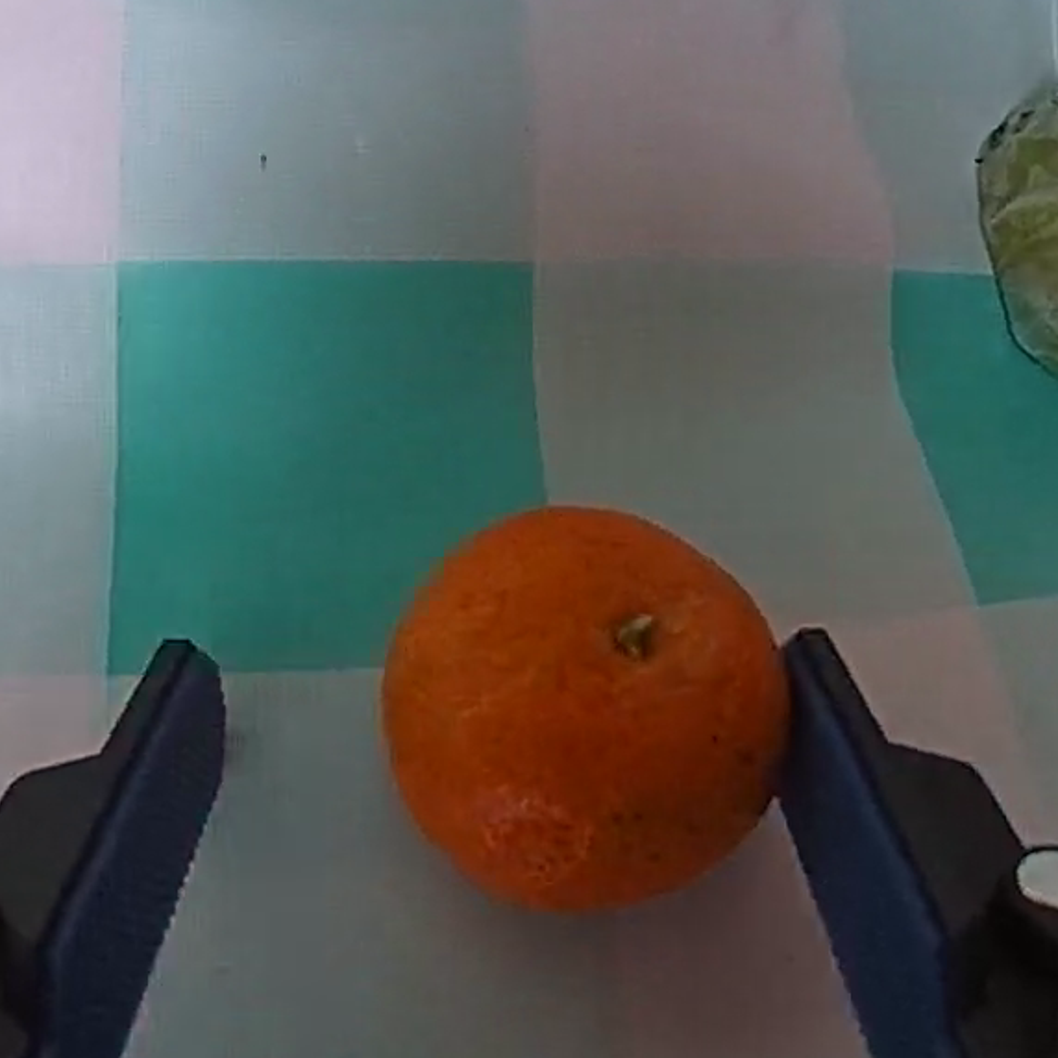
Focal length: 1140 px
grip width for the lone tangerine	1.6 in
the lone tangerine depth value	3.9 in
